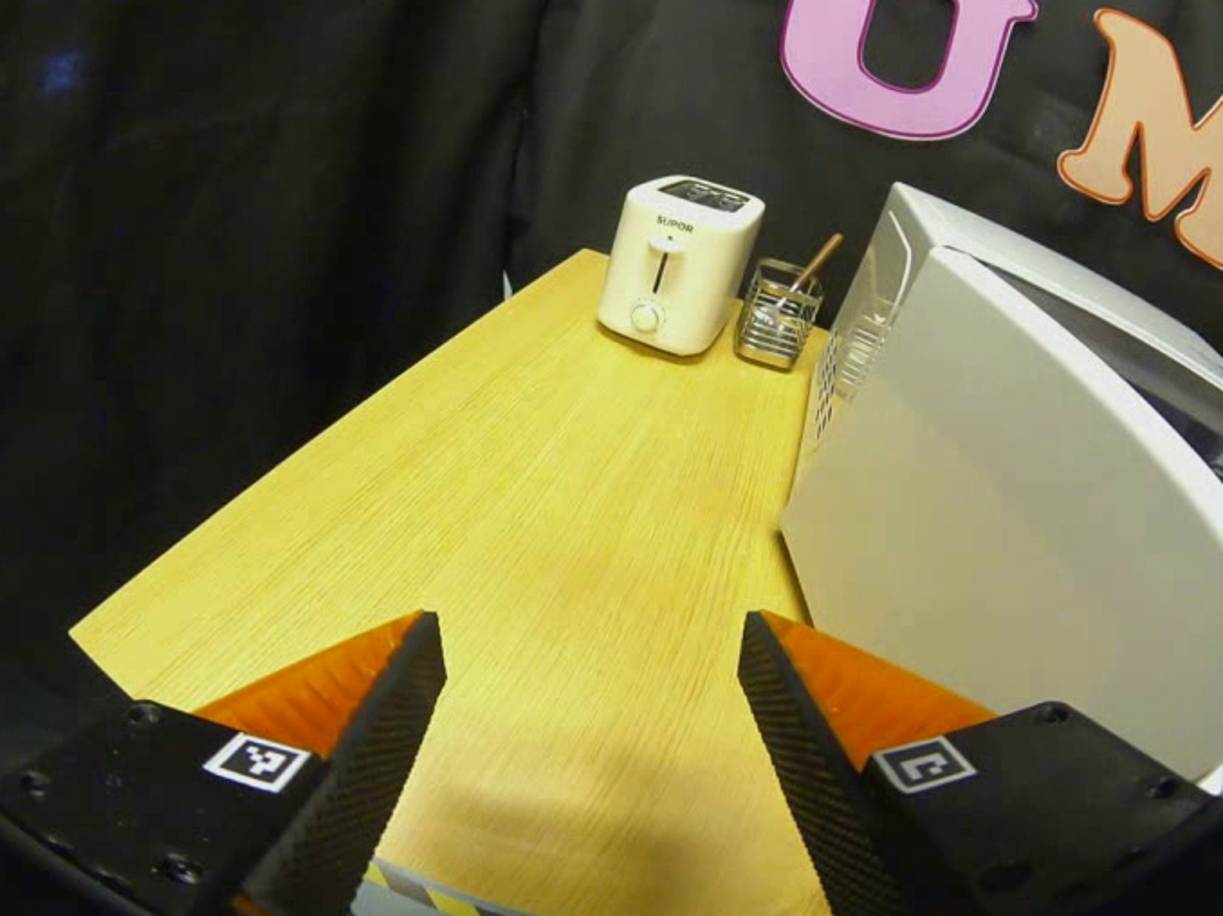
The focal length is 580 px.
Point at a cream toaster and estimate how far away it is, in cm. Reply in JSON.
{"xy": [682, 264], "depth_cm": 52.6}
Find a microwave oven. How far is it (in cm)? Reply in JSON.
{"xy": [1030, 511], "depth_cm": 17.2}
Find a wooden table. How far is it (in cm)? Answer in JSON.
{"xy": [545, 529], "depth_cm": 35.7}
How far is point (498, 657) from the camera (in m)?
0.268
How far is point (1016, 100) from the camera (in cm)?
47.3
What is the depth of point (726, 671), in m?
0.284
